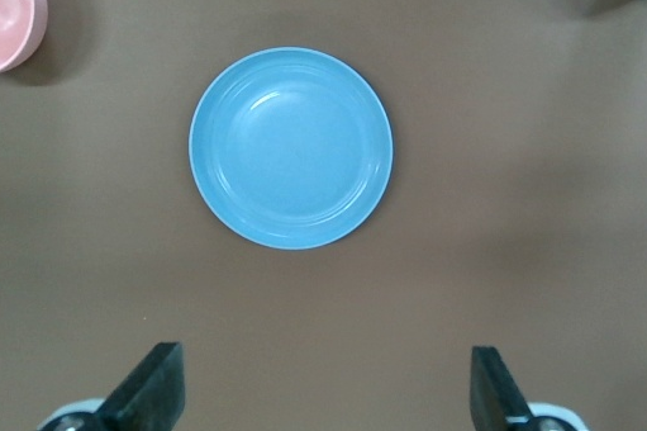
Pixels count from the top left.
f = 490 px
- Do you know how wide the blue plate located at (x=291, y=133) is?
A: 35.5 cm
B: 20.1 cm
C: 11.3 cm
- B
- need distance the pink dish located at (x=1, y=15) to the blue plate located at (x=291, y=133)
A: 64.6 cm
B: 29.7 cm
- B
